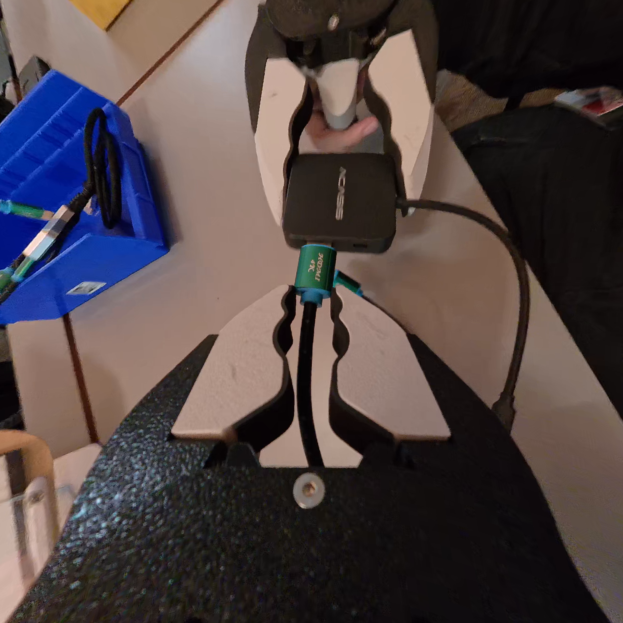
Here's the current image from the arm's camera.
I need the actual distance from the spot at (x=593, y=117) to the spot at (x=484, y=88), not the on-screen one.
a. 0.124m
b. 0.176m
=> a. 0.124m
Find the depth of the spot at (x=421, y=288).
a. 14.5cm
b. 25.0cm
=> b. 25.0cm
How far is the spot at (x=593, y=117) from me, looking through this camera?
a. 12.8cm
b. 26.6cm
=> b. 26.6cm
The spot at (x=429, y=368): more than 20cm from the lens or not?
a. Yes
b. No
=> b. No
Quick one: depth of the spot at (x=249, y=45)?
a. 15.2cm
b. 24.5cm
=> a. 15.2cm
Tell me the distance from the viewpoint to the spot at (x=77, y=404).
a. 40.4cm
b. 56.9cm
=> a. 40.4cm
